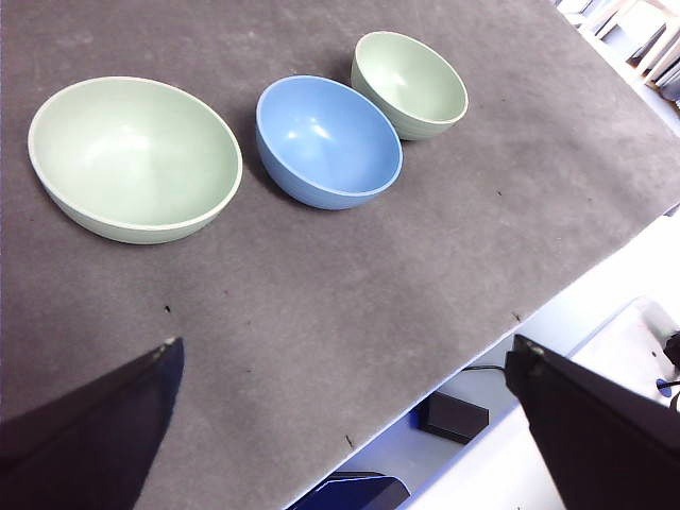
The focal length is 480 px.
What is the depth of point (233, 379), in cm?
33.6
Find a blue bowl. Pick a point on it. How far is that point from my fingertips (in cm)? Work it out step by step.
Where the fingertips would meet: pixel (347, 353), depth: about 13.3 cm
Blue bowl: pixel (327, 141), depth: about 48.0 cm
Forward = object depth - fingertip depth = 48.0 - 13.3 = 34.7 cm
Right of the fingertips: about -2.0 cm
Down from the fingertips: about -14.0 cm
Straight-line distance = sqrt(forward^2 + right^2 + down^2) = sqrt(34.7^2 + (-2.0)^2 + (-14.0)^2) = 37.5 cm
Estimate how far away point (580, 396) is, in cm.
8.9
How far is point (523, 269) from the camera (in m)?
0.517
